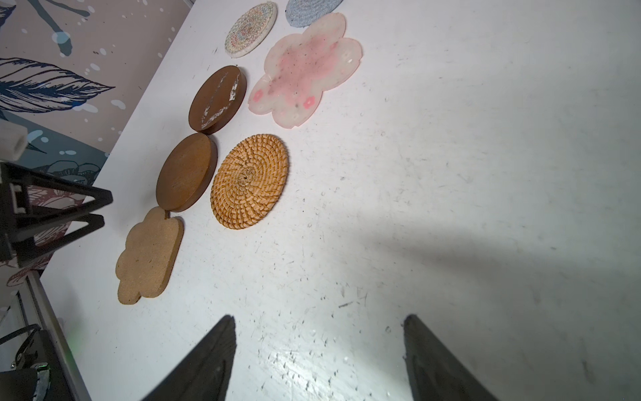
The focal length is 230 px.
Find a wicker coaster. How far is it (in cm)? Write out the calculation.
Pixel: (250, 178)
Edge pixels: (227, 227), (272, 135)
Size in the image = √((272 - 227)² + (227 - 135)²) = 102 px
Real size ≈ 10.7 cm
Distance = focal length × real size / size in the image = 230 × 10.7 / 102 = 24.1 cm
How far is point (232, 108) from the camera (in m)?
0.31
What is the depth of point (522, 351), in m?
0.12
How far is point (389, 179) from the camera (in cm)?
18.0
